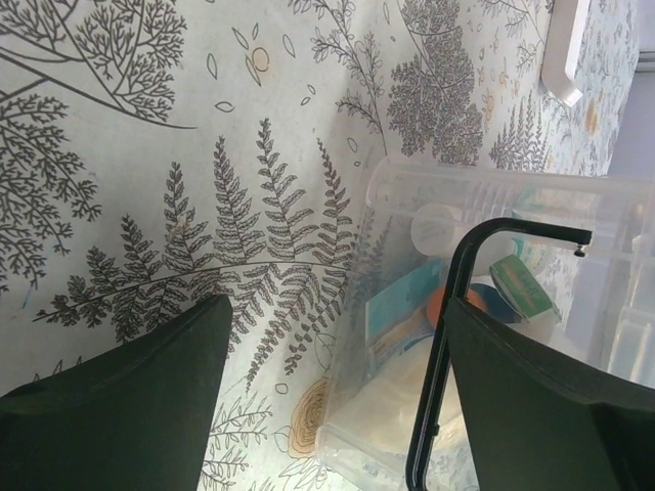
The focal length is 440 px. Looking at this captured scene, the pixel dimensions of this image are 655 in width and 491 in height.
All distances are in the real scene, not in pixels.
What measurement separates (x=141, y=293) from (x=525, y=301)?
17.9 centimetres

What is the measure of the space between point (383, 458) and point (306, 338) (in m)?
0.067

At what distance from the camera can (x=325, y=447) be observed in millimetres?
204

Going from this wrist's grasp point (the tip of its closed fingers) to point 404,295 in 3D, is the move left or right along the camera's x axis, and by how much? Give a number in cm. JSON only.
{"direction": "right", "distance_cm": 3.5}

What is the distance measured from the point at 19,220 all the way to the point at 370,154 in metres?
0.140

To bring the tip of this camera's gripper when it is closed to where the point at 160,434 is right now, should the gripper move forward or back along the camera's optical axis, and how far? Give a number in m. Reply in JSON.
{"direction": "back", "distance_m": 0.056}

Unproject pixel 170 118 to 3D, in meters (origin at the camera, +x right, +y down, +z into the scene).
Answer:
(-0.045, -0.036, 0.127)

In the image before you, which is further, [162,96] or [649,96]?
[649,96]

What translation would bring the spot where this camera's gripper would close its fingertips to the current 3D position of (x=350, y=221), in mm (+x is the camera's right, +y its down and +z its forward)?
(7, -31, 53)

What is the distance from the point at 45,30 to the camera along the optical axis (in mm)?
101

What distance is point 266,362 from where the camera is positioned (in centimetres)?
17.8

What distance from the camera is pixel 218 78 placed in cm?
13.6

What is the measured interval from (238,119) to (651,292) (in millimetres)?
140

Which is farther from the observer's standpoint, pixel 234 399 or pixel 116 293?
pixel 234 399

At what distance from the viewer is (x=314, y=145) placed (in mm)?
174

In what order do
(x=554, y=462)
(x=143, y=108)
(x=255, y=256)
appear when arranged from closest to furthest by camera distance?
(x=554, y=462), (x=143, y=108), (x=255, y=256)

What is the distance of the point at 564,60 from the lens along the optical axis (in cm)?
35.0

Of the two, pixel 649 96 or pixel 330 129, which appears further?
pixel 649 96

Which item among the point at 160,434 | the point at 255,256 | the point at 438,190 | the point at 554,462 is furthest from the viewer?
the point at 438,190

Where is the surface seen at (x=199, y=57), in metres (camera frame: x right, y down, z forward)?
(-0.037, -0.055, 0.130)

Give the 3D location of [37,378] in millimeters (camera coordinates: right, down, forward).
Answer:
(-74, 34, 114)

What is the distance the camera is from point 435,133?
9.66 inches

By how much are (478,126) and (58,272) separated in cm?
25.7

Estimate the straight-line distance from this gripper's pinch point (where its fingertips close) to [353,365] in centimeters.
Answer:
8.5

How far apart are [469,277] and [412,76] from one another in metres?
0.120

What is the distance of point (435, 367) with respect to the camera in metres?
0.148

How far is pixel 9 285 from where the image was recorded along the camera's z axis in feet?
0.347
